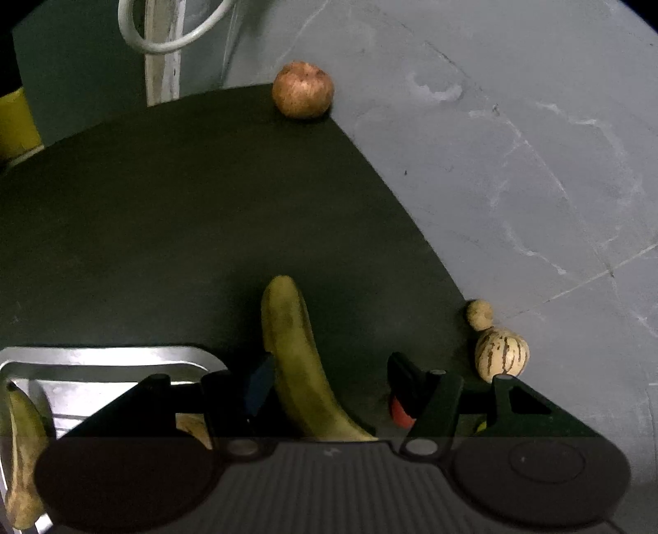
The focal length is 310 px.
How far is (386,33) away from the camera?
206 millimetres

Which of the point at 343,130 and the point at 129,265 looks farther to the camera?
the point at 343,130

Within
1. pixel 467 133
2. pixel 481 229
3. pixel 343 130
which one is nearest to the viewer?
pixel 467 133

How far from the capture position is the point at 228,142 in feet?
0.82

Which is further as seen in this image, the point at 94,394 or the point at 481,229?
the point at 481,229

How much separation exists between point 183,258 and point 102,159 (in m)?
0.14

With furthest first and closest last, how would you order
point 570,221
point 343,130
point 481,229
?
point 343,130
point 481,229
point 570,221

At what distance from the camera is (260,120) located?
0.902 ft

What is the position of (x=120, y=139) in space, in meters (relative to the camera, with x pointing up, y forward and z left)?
(0.137, 0.211, 0.200)

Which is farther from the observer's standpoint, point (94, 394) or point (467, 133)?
point (467, 133)

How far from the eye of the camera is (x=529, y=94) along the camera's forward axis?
151 mm

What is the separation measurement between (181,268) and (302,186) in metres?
0.13

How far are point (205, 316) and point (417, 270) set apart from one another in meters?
0.18

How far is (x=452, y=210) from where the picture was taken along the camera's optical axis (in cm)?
25.6

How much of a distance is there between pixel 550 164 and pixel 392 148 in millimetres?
156

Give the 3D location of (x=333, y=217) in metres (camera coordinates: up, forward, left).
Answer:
(0.058, 0.260, -0.001)

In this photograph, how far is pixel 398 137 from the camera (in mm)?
264

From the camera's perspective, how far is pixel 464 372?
25.0cm

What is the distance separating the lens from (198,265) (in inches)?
7.98

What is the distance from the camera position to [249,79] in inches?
16.08

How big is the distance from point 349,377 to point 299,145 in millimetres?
221

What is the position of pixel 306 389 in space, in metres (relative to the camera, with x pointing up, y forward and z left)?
(-0.060, 0.166, 0.015)

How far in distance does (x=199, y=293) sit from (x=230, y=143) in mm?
149
